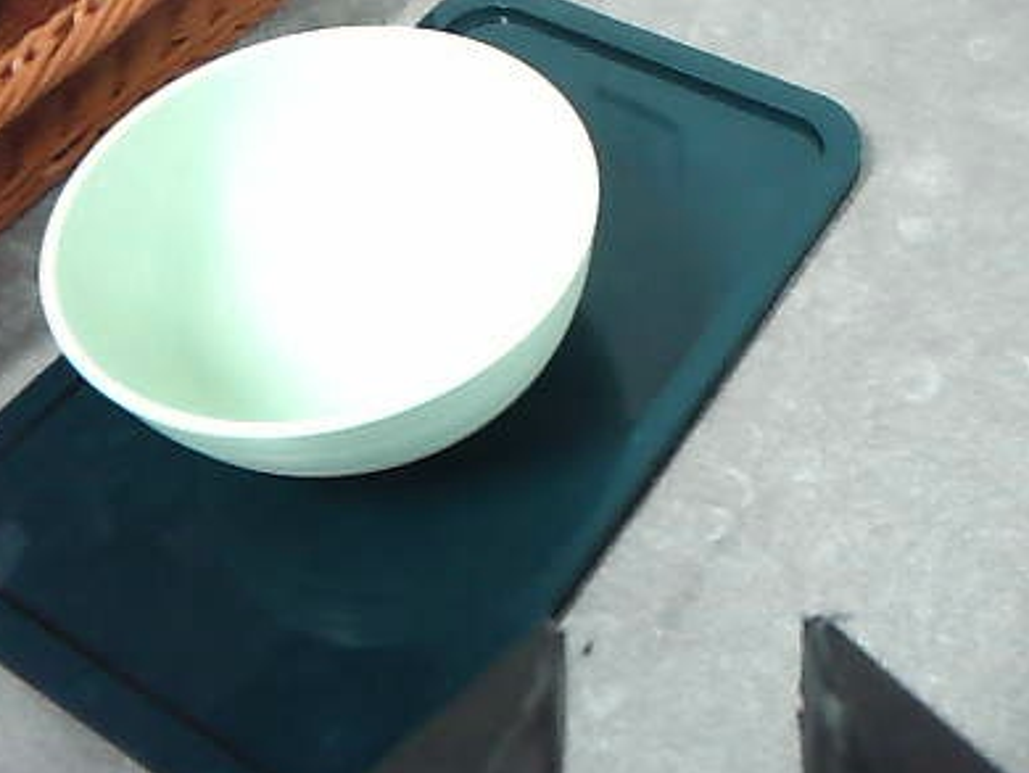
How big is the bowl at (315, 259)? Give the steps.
Actual span ≈ 12.7 cm
Edges: (40, 250), (589, 250)
Span in pixels = 589 - 40 = 549 px
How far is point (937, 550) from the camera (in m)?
0.304
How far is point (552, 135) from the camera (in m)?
0.302
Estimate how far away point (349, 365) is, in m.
0.331
